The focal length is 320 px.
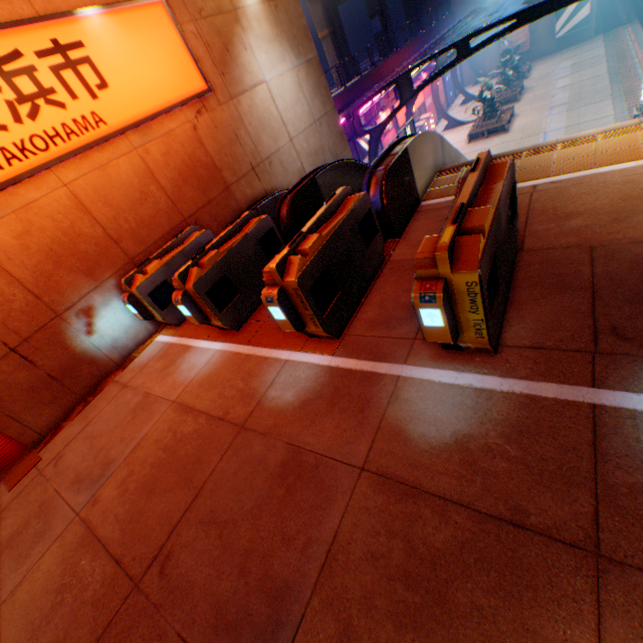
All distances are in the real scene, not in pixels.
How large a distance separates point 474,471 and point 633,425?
1055mm

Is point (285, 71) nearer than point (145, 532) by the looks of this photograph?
No

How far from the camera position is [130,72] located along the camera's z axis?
5805 mm

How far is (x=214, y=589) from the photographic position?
2447 mm

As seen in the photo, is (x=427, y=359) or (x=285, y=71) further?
(x=285, y=71)

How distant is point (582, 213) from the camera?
12.7 feet

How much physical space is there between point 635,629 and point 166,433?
426cm

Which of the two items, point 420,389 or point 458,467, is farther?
point 420,389

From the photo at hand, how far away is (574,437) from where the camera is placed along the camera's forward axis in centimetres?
221

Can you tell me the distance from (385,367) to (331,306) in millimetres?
973

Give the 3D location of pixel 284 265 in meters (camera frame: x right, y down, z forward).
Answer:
(-0.40, -0.60, 3.47)

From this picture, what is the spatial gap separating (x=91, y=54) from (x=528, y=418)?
800 cm

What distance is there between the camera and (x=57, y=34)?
498 centimetres

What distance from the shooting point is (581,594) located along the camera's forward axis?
1.69 m

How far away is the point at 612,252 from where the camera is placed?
325 centimetres

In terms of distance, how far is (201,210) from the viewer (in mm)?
7234

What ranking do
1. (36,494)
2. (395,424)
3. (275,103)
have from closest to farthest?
1. (395,424)
2. (36,494)
3. (275,103)

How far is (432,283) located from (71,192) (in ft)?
19.9

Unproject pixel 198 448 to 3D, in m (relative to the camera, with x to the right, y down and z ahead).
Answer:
(-1.38, 1.43, 3.62)

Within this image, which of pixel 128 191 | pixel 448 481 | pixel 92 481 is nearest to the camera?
pixel 448 481

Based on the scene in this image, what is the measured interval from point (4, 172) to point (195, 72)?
4.27 metres

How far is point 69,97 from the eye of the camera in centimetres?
512

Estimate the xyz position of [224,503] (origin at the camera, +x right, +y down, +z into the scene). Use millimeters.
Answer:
(-892, 1677, 2957)
